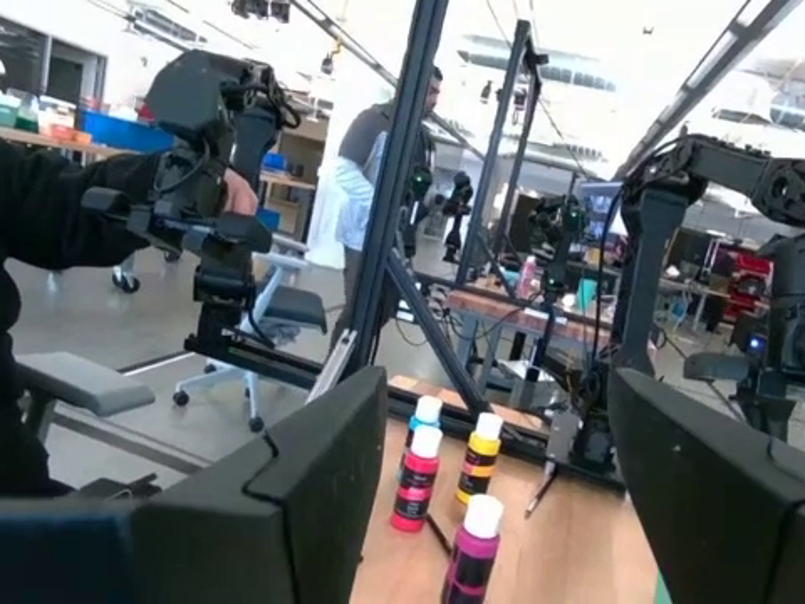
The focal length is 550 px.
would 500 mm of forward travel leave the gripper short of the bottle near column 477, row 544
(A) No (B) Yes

A

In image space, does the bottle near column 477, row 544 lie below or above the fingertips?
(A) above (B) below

B

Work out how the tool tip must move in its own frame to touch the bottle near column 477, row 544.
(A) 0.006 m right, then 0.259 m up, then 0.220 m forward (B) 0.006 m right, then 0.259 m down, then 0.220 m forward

B

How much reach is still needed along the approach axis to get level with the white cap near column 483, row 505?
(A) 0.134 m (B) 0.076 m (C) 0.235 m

C

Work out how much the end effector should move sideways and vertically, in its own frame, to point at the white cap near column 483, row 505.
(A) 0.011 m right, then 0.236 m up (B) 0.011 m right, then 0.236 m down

B

